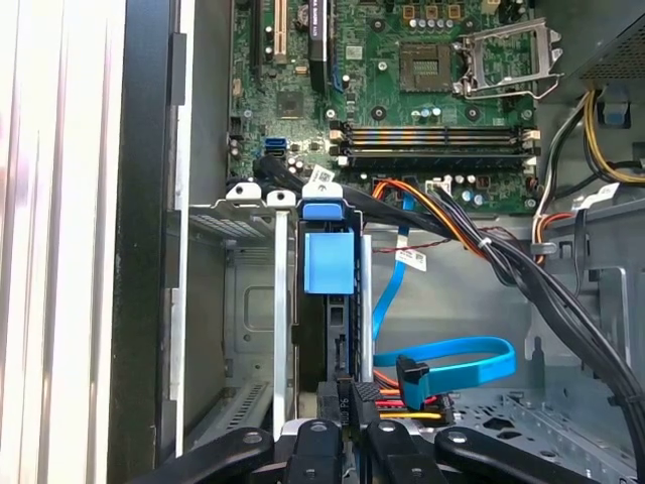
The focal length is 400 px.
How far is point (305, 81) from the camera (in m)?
0.32
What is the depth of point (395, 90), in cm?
32.0
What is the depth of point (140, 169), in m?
0.16
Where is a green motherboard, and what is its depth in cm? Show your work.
Pixel: (395, 68)
Endpoints: (231, 107), (532, 107)
Size in the image = 532 - 231 = 301 px
Physical size ~ 24.1 cm
Distance = focal length * physical size / size in the image = 400 * 24.1 / 301 = 32.0 cm
